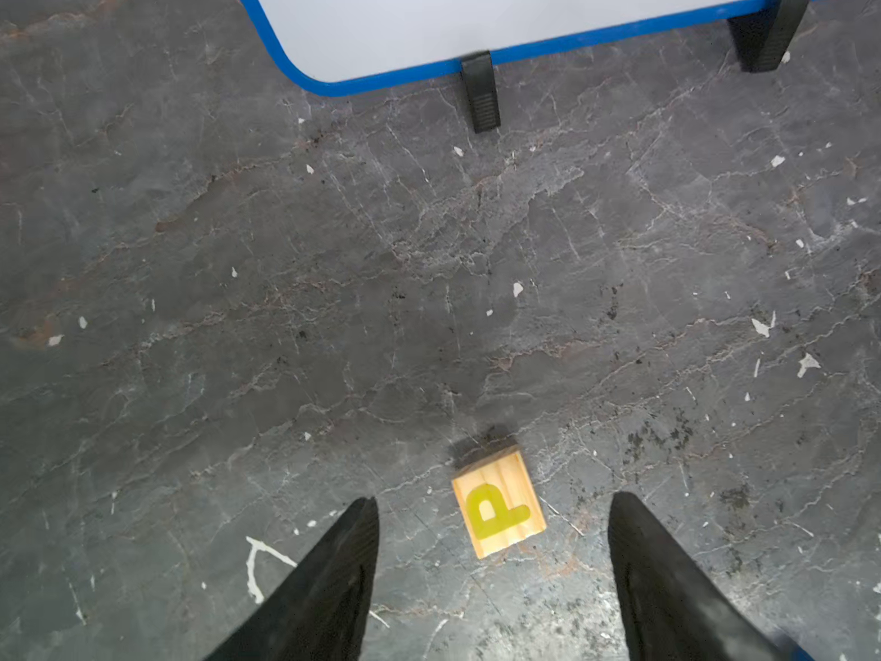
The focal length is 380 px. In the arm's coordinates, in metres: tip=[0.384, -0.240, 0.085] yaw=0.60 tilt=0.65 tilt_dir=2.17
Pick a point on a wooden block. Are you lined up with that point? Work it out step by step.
Wooden block: at (492, 486)
Spot straight below the gripper: (493, 470)
Error right in the image: about 0.000 m
Error up in the image: about -0.006 m
Image right, in the arm's axes = (cos(yaw), sin(yaw)) = (cos(0.60), sin(0.60)) = (0.825, 0.565)
Image up, in the arm's axes = (-sin(yaw), cos(yaw)) = (-0.565, 0.825)
Move = error right * image right + error up * image up = 0.000 * (0.825, 0.565) + (-0.006) * (-0.565, 0.825) = (0.003, -0.005) m
Target = tip + move = (0.384, -0.240) + (0.003, -0.005) = (0.387, -0.245) m
Distance to move = sqrt(0.003^2 + (-0.005)^2) = 0.006 m
Lined up (within 0.02 m)? 0.006 < 0.02, so yes
